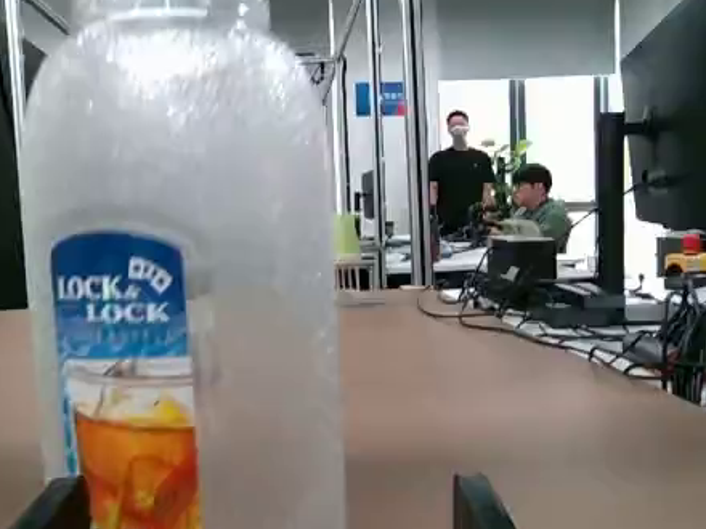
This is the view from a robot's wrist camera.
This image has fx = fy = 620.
How far from the camera would you say the surface at [268, 185] is?
Options: 525 millimeters | 286 millimeters | 963 millimeters | 156 millimeters
156 millimeters
Who's closer to the camera, the surface at [64, 82] or the surface at [580, 281]?
Options: the surface at [580, 281] | the surface at [64, 82]
the surface at [64, 82]
Estimate how far from the lens the surface at [414, 367] is.
Options: 1329 millimeters | 718 millimeters | 388 millimeters | 210 millimeters
718 millimeters
I'd like the distance from the camera to the surface at [36, 265].
Options: 314 millimeters | 154 millimeters
154 millimeters
From the camera, how far is the surface at [692, 154]?
Options: 1782 millimeters | 866 millimeters
866 millimeters
